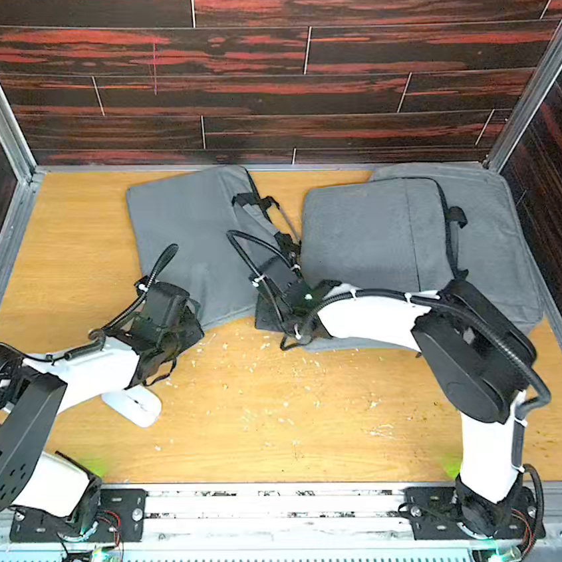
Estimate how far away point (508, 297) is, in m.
0.908
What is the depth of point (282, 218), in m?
1.122
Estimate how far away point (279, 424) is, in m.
0.838
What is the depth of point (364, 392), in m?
0.872
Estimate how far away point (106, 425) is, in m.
0.839
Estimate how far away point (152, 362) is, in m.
0.681
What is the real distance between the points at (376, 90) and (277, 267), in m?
0.520
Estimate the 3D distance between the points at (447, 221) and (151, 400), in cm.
65.2
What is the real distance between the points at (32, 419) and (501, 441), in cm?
50.2
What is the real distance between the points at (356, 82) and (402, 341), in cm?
64.7
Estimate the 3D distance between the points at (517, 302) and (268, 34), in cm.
69.6
